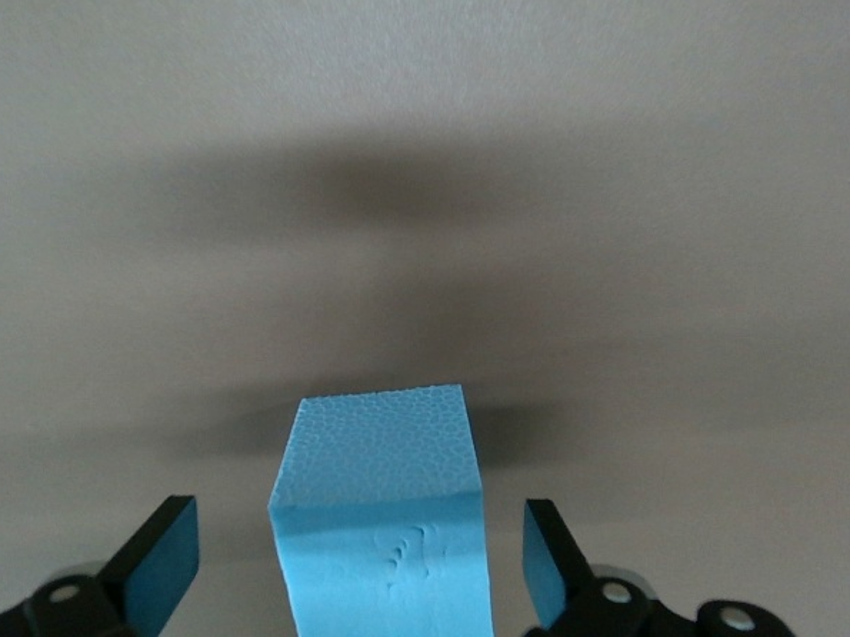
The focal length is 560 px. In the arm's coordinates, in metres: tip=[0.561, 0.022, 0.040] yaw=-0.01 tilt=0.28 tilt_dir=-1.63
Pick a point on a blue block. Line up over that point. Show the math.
Blue block: pixel (380, 509)
Where the gripper would land: (362, 509)
Gap right in the image ≈ 0.007 m
Gap up in the image ≈ 0.019 m
Image right, in the arm's axes = (cos(yaw), sin(yaw)) = (cos(-0.01), sin(-0.01)) = (1.000, -0.010)
Image up, in the arm's axes = (-sin(yaw), cos(yaw)) = (0.010, 1.000)
Move = gap right × image right + gap up × image up = 0.007 × (1.000, -0.010) + 0.019 × (0.010, 1.000) = (0.007, 0.019) m
Goal = tip + move = (0.561, 0.022) + (0.007, 0.019) = (0.568, 0.041) m
Length of the move = √(0.007² + 0.019²) = 0.02025 m
Lined up before the move (within 0.02 m)? 0.02025 ≥ 0.02, so no
